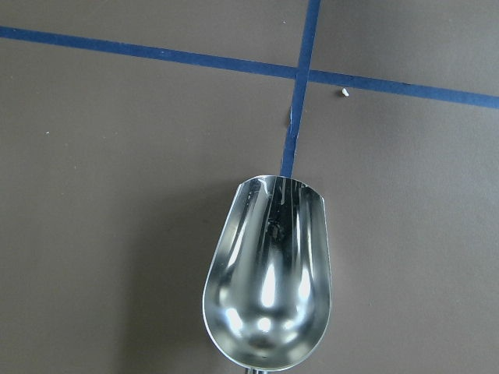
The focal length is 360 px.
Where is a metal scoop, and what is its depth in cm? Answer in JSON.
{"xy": [267, 294], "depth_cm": 28.3}
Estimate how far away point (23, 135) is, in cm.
32.1
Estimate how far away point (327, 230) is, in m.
0.31
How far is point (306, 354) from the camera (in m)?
0.28
